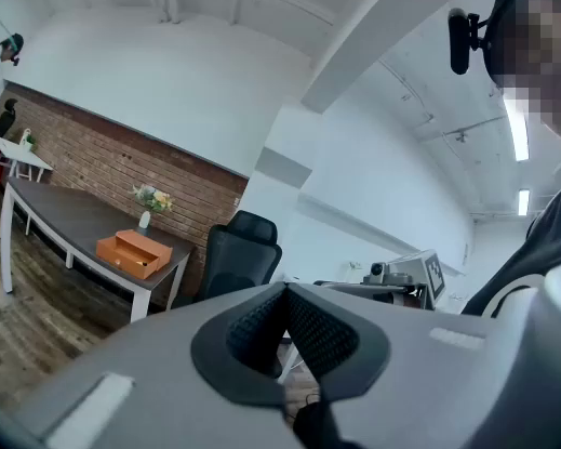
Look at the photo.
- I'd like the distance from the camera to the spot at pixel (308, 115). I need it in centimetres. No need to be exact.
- Around 111 cm.
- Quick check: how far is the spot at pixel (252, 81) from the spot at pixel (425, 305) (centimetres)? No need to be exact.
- I'd say 175 cm.
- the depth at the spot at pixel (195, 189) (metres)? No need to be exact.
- The spot at pixel (195, 189) sits about 1.22 m away.
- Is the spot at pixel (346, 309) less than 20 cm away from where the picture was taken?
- yes
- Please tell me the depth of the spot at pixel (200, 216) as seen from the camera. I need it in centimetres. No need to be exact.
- It's about 125 cm away.
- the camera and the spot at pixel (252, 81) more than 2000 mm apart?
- no
